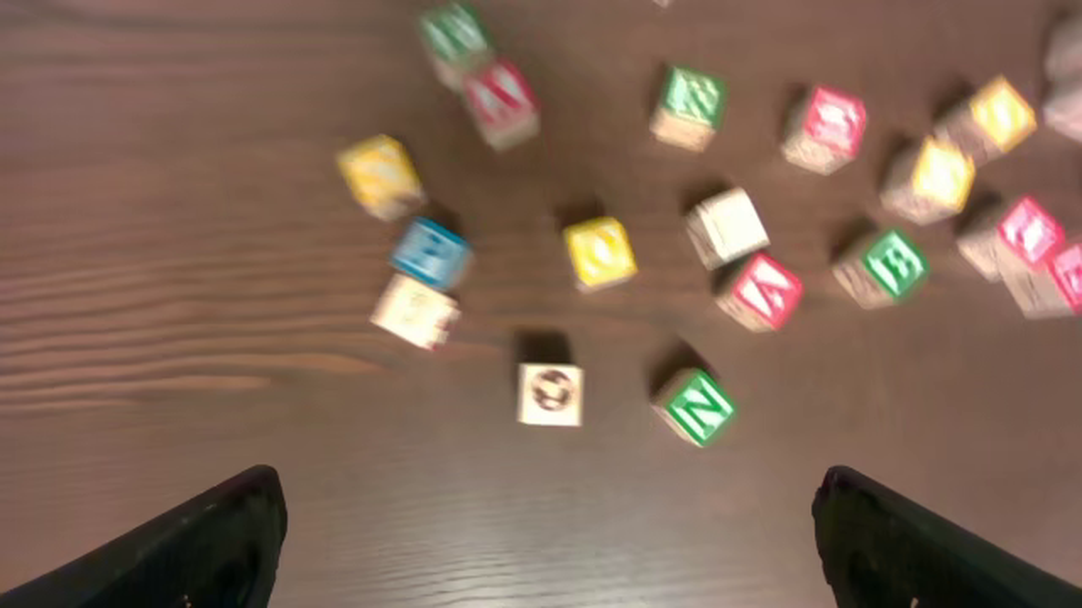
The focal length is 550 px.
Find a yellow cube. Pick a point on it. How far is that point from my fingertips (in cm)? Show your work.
Where the fingertips would meet: pixel (539, 498), depth ≈ 9.5 cm
Yellow cube: pixel (599, 245), depth ≈ 29.5 cm
Ahead = object depth − fingertip depth = 29.5 − 9.5 = 20.0 cm
Right of the fingertips ≈ 3.0 cm
Down from the fingertips ≈ -6.5 cm
Straight-line distance = √(ahead² + right² + down²) = √(20.0² + 3.0² + (-6.5)²) = 21.2 cm
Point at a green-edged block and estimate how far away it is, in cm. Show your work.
Position in the image: (896, 262)
Opposite edges: (874, 242), (917, 285)
Apparent span = √((917 − 874)² + (285 − 242)²) = 61 px
Actual span ≈ 3.3 cm
Depth = focal length × actual span ÷ apparent span = 550 × 3.3 ÷ 61 = 29.8 cm
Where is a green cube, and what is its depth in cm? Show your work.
Position in the image: (694, 406)
Opposite edges: (672, 428), (715, 385)
Apparent span = √((715 − 672)² + (428 − 385)²) = 61 px
Actual span ≈ 3.2 cm
Depth = focal length × actual span ÷ apparent span = 550 × 3.2 ÷ 61 = 28.9 cm
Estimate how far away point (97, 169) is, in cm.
32.2
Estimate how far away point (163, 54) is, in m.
0.332
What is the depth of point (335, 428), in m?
0.308
